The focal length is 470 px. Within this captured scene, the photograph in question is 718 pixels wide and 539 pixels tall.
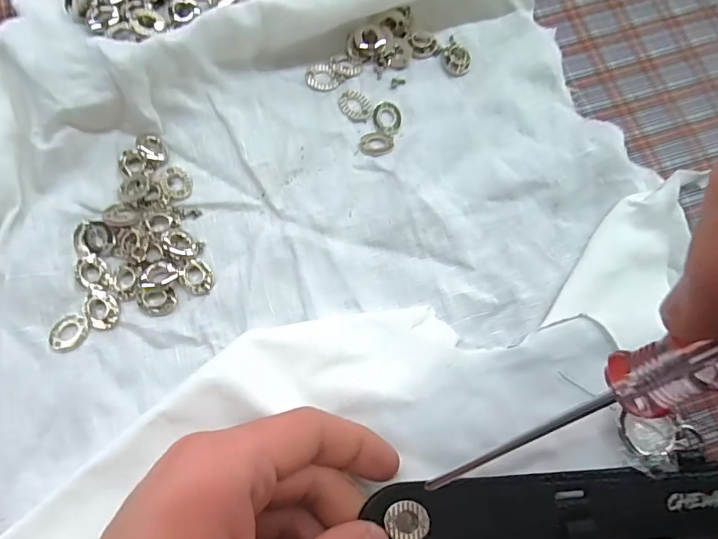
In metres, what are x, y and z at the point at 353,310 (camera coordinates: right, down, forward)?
(-0.003, 0.018, 0.209)

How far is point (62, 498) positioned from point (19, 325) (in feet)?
0.238

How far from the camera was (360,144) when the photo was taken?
9.00 inches

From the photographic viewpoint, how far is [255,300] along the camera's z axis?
203mm

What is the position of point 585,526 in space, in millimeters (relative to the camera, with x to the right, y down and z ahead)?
(87, 99, 183)

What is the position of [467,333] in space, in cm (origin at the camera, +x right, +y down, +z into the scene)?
(4.8, 2.8, 20.8)

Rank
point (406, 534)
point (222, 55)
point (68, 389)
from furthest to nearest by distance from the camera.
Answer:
point (222, 55) → point (68, 389) → point (406, 534)

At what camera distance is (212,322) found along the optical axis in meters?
0.202

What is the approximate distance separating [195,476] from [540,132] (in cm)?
21.3

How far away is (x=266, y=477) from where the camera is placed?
14.3cm

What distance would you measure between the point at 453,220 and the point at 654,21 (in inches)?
6.40

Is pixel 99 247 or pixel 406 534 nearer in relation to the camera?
pixel 406 534

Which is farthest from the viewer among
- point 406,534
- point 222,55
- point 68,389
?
point 222,55

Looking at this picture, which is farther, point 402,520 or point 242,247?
point 242,247

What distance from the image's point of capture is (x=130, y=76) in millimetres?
200

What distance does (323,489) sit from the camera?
0.172 m

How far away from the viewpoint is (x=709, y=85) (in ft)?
0.818

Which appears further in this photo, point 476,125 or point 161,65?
point 476,125

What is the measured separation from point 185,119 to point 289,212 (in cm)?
7.1

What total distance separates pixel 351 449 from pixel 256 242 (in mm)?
98

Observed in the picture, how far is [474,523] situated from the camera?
179 mm

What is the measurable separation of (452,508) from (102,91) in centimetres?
22.7

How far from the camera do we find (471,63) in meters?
0.243
